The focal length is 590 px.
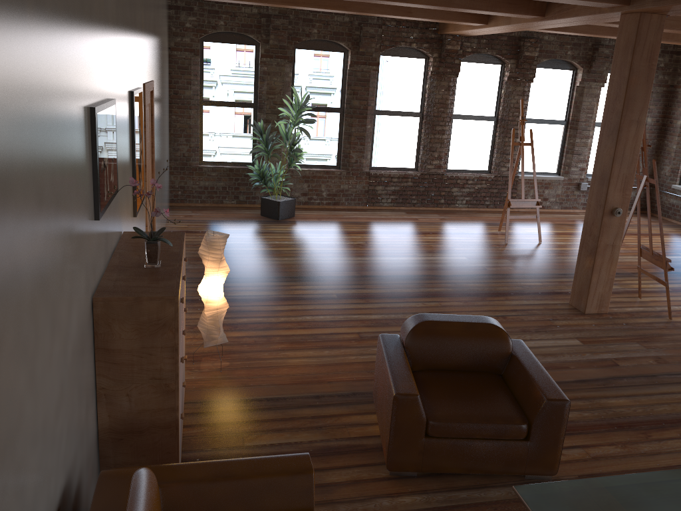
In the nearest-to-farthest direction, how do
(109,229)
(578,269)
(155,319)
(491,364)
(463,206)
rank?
(155,319), (109,229), (491,364), (578,269), (463,206)

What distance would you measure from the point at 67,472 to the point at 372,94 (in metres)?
8.64

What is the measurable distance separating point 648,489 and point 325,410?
2.13 meters

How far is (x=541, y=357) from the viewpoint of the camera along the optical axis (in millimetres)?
5267

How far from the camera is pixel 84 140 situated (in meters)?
2.63

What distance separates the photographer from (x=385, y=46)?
9.89m

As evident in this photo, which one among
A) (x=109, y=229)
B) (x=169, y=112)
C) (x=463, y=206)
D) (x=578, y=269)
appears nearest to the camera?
(x=109, y=229)

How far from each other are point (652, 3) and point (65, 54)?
505 centimetres

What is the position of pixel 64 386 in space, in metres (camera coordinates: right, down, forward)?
(-1.07, 0.62, 2.29)

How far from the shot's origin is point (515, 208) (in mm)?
11316

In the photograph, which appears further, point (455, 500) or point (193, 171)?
point (193, 171)

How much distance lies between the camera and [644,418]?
440 cm

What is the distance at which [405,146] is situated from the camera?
10.7 metres

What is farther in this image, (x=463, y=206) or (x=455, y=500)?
(x=463, y=206)

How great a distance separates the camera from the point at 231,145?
32.7 feet

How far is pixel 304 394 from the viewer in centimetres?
440

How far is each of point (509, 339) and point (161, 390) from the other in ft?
7.55

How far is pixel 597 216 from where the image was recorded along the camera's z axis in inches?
242

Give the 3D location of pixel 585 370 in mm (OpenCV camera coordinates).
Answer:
(2116, 1226, 5088)

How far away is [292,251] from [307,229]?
3.97ft

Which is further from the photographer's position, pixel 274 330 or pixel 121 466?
pixel 274 330

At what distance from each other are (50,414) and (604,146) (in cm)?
566

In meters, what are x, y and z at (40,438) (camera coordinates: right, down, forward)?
(-0.99, 0.69, 1.94)
